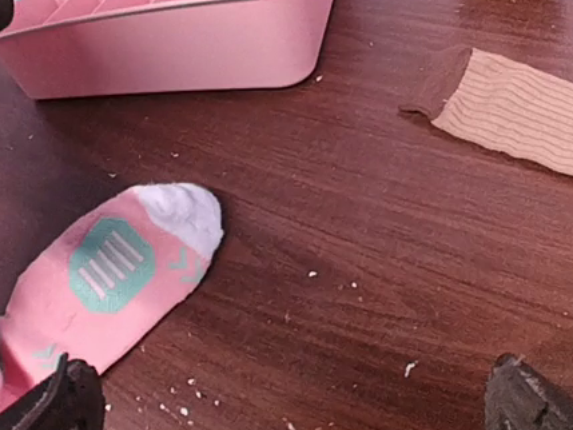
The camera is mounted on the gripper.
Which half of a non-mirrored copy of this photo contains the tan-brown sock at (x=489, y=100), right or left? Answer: right
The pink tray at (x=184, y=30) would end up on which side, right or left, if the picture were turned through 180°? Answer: right
